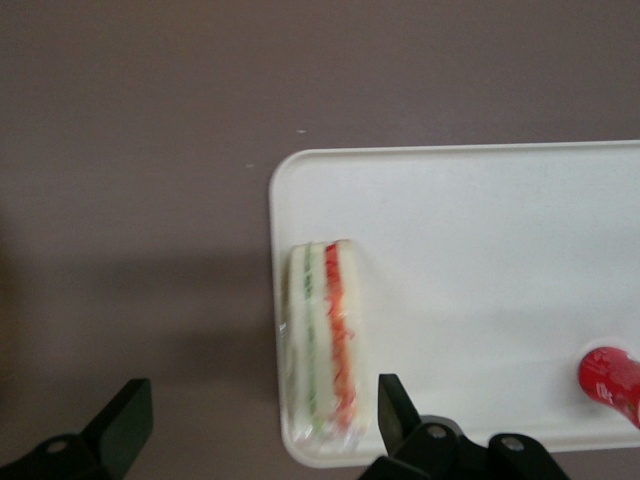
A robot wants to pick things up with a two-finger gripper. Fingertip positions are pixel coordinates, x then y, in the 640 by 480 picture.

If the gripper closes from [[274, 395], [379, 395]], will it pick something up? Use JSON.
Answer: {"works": true}

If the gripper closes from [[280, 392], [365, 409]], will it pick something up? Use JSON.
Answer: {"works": true}

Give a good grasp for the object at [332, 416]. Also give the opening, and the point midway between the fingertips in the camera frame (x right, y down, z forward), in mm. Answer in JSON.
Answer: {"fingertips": [[271, 370], [383, 357]], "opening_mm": 80, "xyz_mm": [4, 84, 275]}

